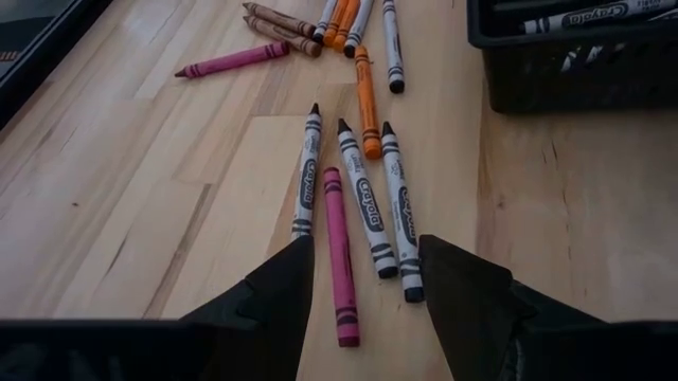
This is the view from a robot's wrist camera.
Operator: A scan reads the image's pixels row by row starting from the top. Which does it reach first, the pink crayon at <342, 274> or the orange crayon at <366, 91>?
Robot: the orange crayon
Operator: Sorting by position in the frame with the highest in the image listed first, which of the pink crayon at <342, 274> or the orange crayon at <366, 91> comes first?
Robot: the orange crayon
